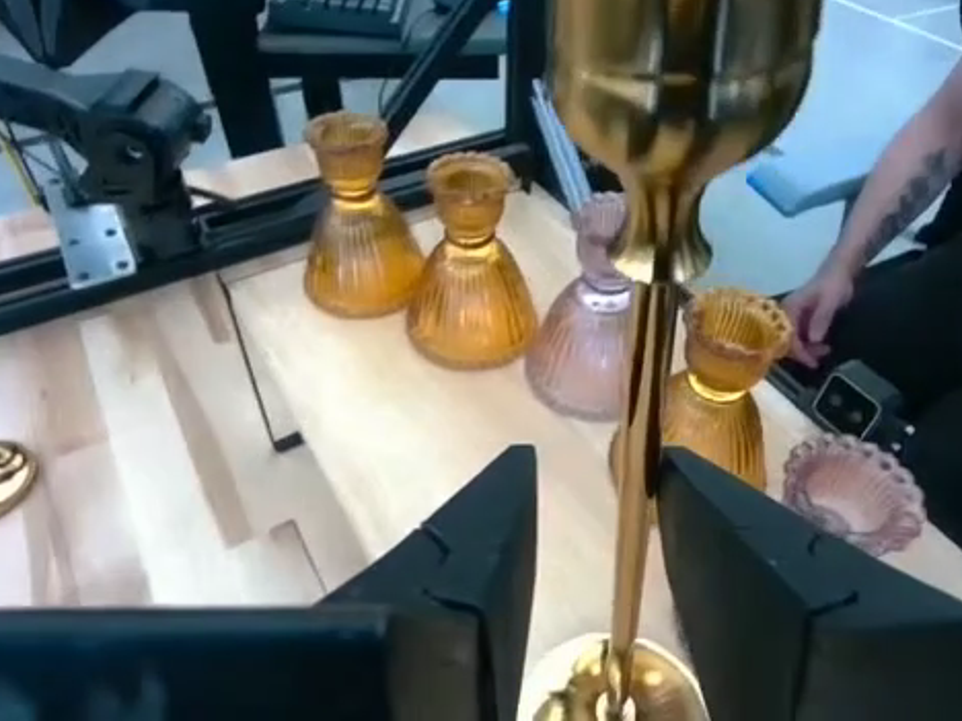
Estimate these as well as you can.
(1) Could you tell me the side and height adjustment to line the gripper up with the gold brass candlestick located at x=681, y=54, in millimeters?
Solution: 6 to the right and 62 up
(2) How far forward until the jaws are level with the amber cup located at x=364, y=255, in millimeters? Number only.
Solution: 245
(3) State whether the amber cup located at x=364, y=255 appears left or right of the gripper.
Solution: left
